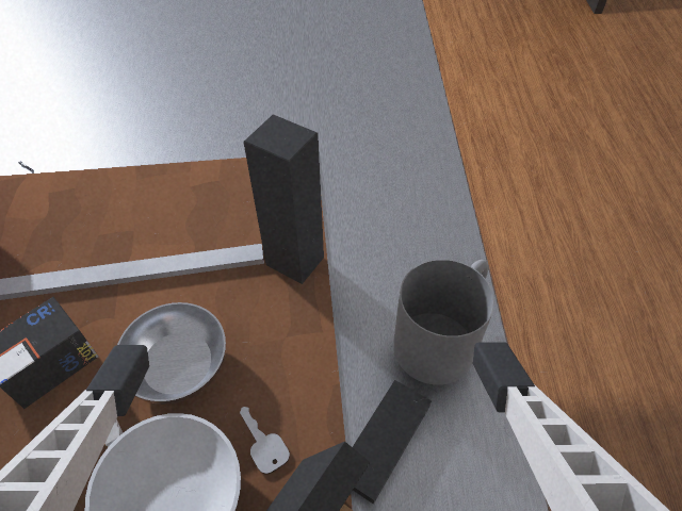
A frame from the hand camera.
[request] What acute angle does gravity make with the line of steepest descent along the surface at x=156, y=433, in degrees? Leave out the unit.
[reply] 43
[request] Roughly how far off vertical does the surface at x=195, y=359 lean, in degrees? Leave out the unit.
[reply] 90
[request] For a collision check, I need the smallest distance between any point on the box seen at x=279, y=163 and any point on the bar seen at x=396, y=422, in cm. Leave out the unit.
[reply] 13.2
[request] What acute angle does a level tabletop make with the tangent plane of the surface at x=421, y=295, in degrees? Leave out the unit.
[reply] 90
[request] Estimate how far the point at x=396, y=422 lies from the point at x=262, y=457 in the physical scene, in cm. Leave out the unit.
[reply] 10.9
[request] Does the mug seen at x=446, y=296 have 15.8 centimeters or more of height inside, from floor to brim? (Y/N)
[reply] N.
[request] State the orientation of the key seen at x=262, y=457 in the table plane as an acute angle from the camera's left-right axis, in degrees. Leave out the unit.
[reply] 56
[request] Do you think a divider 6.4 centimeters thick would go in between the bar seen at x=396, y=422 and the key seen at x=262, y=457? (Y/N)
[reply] N.
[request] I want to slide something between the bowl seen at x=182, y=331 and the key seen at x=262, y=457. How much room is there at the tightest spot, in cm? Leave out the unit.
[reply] 3.3
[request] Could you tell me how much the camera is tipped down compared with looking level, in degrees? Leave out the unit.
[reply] 52
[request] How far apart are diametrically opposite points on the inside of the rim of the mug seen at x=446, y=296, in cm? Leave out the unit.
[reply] 7.0
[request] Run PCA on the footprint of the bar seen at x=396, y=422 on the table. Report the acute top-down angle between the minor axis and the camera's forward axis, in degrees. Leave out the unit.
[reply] 57
